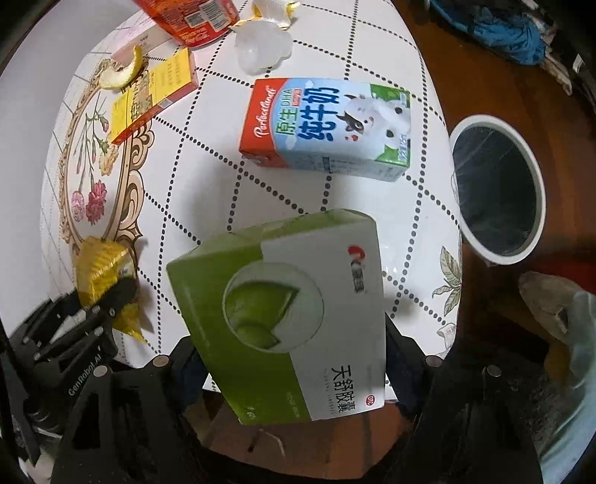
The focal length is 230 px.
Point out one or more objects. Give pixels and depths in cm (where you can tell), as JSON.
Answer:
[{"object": "milk carton", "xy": [327, 125], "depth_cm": 9.7}, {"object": "green-and-white carton", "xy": [286, 313], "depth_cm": 7.3}, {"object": "round white-rimmed bin", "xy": [497, 190]}]

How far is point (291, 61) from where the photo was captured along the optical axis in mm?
129

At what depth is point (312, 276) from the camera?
7.1 cm

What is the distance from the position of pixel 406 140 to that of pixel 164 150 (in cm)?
16.4

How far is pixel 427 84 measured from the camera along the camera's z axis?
11.6cm

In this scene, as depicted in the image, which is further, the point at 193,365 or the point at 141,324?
the point at 141,324

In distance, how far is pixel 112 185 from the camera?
15.8cm

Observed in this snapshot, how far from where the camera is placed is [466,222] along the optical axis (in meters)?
0.461

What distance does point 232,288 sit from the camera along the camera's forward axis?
73 millimetres

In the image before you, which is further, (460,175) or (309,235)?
(460,175)

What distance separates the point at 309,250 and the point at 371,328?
1.40 inches

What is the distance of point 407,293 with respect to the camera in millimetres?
126

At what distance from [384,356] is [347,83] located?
125 mm

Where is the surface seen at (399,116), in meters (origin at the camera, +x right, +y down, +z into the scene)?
(0.048, -0.061, 0.092)

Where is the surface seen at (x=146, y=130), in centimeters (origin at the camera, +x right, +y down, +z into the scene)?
(-12.9, -9.8, 15.0)

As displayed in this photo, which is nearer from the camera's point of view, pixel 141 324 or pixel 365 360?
pixel 365 360

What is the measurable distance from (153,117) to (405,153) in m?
0.194

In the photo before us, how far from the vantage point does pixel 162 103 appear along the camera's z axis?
0.139 meters
